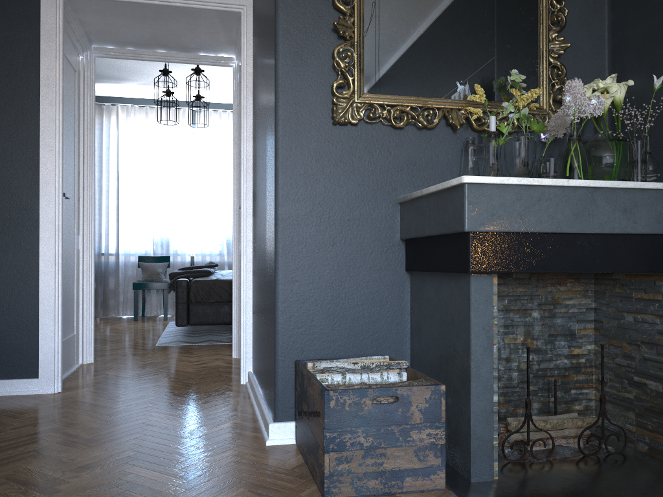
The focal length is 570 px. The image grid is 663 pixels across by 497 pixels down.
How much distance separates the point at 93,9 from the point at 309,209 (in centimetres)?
221

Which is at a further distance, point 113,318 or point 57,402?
point 113,318

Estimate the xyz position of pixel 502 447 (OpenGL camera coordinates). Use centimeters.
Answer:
(60, -66, -200)

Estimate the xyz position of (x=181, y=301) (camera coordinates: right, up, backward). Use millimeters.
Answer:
(-1291, -381, -4945)

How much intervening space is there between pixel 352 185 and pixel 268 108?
1.78 ft

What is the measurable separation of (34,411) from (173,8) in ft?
7.81

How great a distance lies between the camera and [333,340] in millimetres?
2296

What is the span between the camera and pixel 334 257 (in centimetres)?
230

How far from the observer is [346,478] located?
5.57ft

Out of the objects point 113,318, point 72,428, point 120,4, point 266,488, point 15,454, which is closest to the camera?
point 266,488

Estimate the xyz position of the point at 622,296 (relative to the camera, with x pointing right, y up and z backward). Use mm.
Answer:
(1183, -156, -2334)

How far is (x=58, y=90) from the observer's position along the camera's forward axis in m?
3.12

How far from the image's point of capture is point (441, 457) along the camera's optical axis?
176cm

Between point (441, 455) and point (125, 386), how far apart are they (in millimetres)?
2127

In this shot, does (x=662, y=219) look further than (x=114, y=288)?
No

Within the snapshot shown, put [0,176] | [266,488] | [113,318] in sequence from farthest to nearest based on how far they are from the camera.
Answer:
[113,318]
[0,176]
[266,488]

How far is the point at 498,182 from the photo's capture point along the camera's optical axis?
1785mm

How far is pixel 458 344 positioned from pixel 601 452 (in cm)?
73

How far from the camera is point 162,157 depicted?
301 inches

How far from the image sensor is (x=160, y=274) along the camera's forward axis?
7.31m

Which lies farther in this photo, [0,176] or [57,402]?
[0,176]

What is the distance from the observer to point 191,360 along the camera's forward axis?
4.15 m

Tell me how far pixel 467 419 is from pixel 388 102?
4.12 feet
